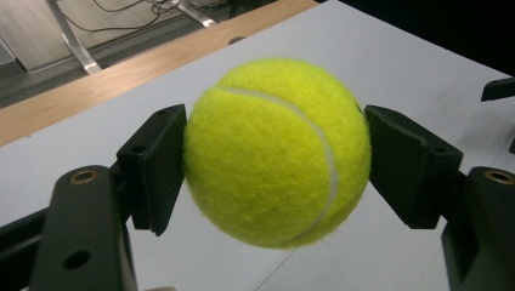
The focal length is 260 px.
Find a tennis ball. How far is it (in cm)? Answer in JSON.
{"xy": [277, 142], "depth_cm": 7.8}
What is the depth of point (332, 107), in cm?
8.4
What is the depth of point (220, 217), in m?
0.091
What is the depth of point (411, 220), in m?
0.083
